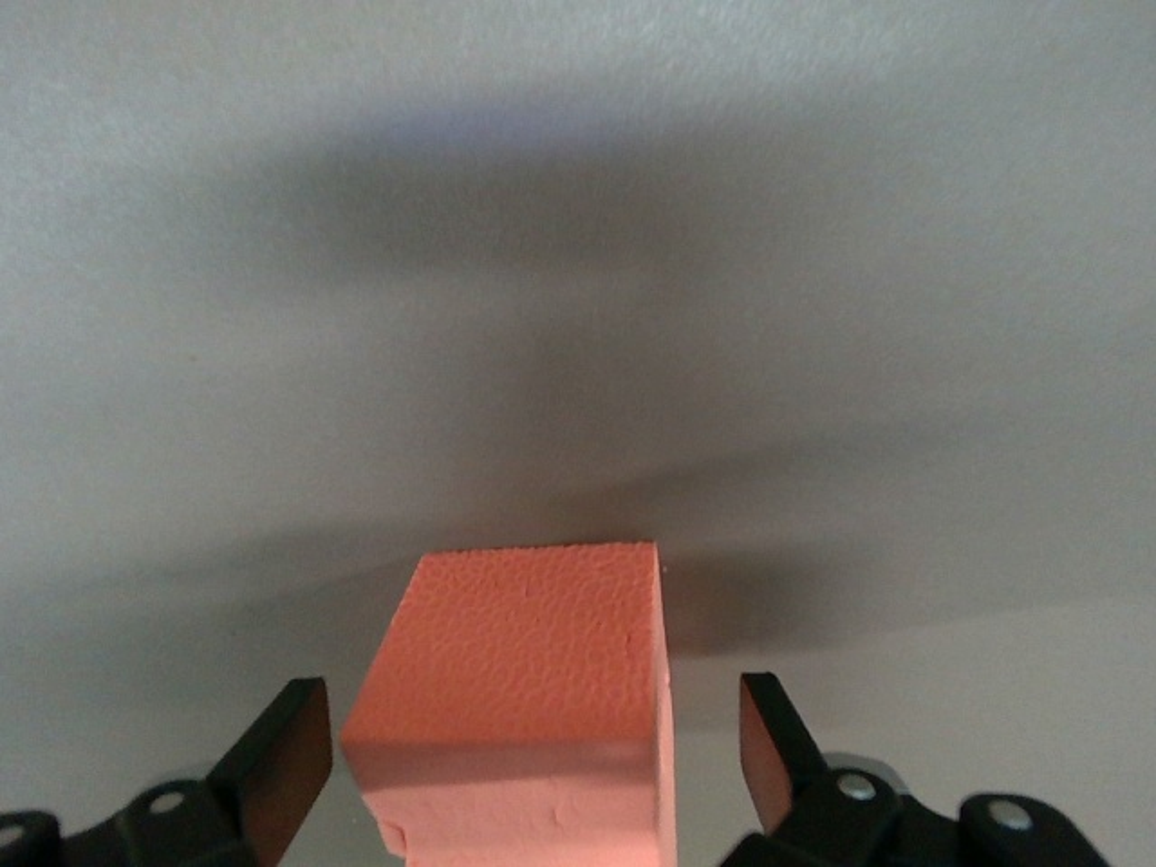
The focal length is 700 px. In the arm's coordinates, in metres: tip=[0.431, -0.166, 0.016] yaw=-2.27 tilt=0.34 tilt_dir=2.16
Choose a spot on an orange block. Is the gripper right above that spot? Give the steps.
Orange block: at (517, 696)
Where the gripper would land: (536, 690)
Gap right in the picture ~ 0.000 m
Gap up in the picture ~ 0.021 m
Picture right, in the arm's axes = (cos(yaw), sin(yaw)) = (cos(-2.27), sin(-2.27)) = (-0.644, -0.765)
Picture up, in the arm's axes = (-sin(yaw), cos(yaw)) = (0.765, -0.644)
Move = gap right * picture right + gap up * picture up = 0.000 * (-0.644, -0.765) + 0.021 * (0.765, -0.644) = (0.016, -0.014) m
Target = tip + move = (0.431, -0.166) + (0.016, -0.014) = (0.447, -0.180) m
Distance to move = sqrt(0.016**2 + (-0.014)**2) = 0.021 m
Lined up (within 0.02 m)? 0.021 >= 0.02, so no
